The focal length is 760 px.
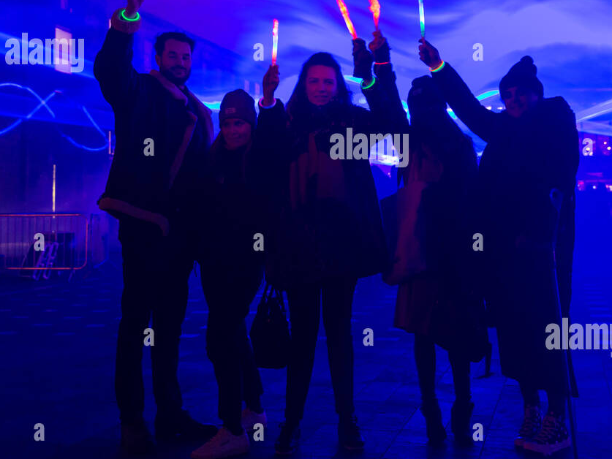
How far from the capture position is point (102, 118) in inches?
1118

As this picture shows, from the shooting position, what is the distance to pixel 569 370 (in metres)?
3.98

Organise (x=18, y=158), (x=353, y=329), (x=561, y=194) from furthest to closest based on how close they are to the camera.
(x=18, y=158)
(x=353, y=329)
(x=561, y=194)

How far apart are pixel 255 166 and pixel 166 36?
91 centimetres

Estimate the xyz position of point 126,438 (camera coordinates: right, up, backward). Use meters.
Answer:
(-0.88, -1.02, -3.92)

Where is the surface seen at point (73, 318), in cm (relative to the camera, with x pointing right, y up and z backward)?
(-278, -106, -954)

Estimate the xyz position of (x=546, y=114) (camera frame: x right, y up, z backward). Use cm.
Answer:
(129, 62, -399)

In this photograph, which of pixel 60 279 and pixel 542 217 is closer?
pixel 542 217

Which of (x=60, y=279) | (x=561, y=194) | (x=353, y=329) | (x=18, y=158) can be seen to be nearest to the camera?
(x=561, y=194)

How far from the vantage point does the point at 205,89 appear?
4070 cm

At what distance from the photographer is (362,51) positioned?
4.03 metres

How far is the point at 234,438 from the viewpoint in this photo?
3.79m

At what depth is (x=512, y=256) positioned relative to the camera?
402cm

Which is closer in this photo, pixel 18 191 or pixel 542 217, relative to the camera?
pixel 542 217

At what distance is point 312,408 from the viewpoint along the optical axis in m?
4.86

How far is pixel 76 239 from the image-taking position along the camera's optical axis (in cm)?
1518

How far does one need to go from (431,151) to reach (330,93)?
2.08 feet

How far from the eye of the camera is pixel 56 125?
2720cm

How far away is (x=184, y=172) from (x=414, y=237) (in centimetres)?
126

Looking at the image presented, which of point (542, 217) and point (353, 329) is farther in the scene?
point (353, 329)

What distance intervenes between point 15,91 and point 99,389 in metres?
21.9

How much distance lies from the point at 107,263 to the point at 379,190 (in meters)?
7.00

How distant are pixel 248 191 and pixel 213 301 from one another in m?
0.59
